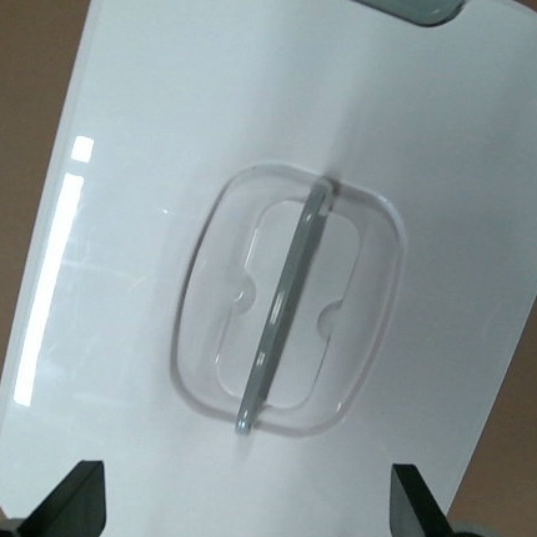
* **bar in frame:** 1
